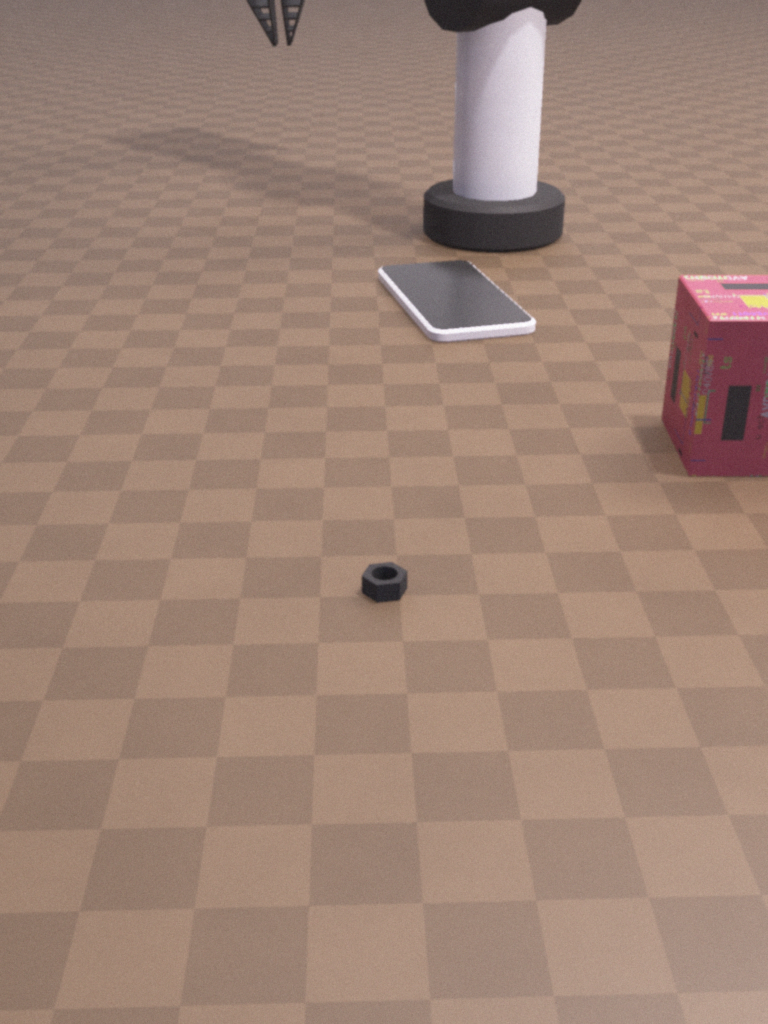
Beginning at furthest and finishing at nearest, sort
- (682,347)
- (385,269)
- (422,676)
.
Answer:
(385,269) > (682,347) > (422,676)

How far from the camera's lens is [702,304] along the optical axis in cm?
53.1

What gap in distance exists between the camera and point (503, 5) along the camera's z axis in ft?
2.652

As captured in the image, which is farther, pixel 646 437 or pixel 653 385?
pixel 653 385

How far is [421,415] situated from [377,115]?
90.2 centimetres

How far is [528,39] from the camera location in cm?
83.3

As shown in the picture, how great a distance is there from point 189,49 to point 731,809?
1889 millimetres

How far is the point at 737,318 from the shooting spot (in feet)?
1.685

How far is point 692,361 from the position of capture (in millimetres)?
543

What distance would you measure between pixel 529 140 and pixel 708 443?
0.415 m

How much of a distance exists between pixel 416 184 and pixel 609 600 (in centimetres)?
71.8

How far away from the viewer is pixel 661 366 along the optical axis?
676 mm

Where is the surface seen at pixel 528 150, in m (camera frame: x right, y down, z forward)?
(0.109, -0.273, 0.875)

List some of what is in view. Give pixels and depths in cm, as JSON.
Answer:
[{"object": "phone", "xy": [455, 301], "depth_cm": 75.6}]

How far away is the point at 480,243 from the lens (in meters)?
0.878

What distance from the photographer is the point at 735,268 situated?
847mm

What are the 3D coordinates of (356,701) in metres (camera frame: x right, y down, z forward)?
(-0.009, 0.065, 0.400)

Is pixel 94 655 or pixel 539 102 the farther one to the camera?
pixel 539 102
